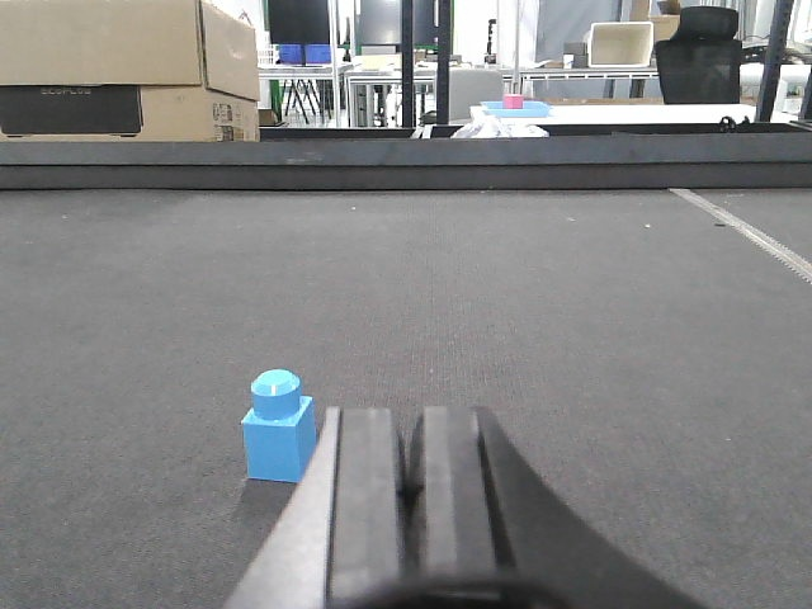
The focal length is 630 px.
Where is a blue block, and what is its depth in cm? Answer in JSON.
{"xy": [281, 430], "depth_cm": 35.6}
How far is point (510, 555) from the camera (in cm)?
7.4
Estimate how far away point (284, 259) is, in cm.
73.6
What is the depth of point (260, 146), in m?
1.044
